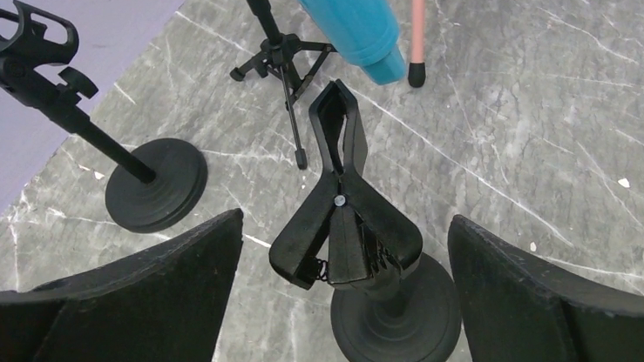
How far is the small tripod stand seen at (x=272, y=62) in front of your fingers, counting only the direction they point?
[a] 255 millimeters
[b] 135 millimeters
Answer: a
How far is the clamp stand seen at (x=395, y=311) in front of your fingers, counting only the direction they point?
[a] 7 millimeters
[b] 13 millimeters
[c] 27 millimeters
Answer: c
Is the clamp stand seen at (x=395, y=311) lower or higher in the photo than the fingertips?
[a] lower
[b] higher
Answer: a
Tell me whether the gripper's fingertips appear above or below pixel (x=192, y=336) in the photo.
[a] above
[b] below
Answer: a
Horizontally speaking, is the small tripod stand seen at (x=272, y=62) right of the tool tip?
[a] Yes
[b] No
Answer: b
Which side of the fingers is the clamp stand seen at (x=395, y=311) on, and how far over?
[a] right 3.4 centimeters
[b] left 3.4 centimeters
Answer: a
